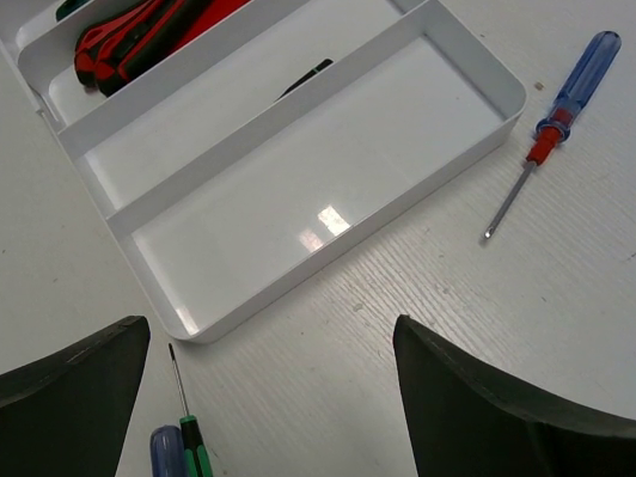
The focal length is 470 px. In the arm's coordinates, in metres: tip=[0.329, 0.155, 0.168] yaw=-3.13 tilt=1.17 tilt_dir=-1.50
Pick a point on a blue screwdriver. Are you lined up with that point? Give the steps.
Blue screwdriver: pixel (554, 129)
Where the gripper would land, going straight down: (315, 371)
Offset right in the picture ≈ 0.155 m
Offset up in the picture ≈ 0.147 m
Picture right, in the arm's axes = (cos(yaw), sin(yaw)) = (cos(-3.13), sin(-3.13)) = (-1.000, -0.012)
Picture up, in the arm's axes = (-sin(yaw), cos(yaw)) = (0.012, -1.000)
Move = offset right * picture right + offset up * picture up = 0.155 * (-1.000, -0.012) + 0.147 * (0.012, -1.000) = (-0.153, -0.149) m
Goal = tip + move = (0.329, 0.155) + (-0.153, -0.149) = (0.176, 0.006) m
Length of the move = sqrt((-0.153)^2 + (-0.149)^2) = 0.214 m
Lined up (within 0.02 m)? 0.214 >= 0.02, so no
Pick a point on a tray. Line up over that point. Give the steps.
Tray: pixel (230, 189)
Where the gripper would land, going straight down: (315, 371)
Offset right in the picture ≈ -0.060 m
Offset up in the picture ≈ 0.127 m
Picture right, in the arm's axes = (cos(yaw), sin(yaw)) = (cos(-3.13), sin(-3.13)) = (-1.000, -0.012)
Picture up, in the arm's axes = (-sin(yaw), cos(yaw)) = (0.012, -1.000)
Move = offset right * picture right + offset up * picture up = -0.060 * (-1.000, -0.012) + 0.127 * (0.012, -1.000) = (0.062, -0.126) m
Goal = tip + move = (0.329, 0.155) + (0.062, -0.126) = (0.391, 0.029) m
Length of the move = sqrt(0.062^2 + (-0.126)^2) = 0.140 m
Lined up before moving (within 0.02 m)? 0.140 >= 0.02, so no
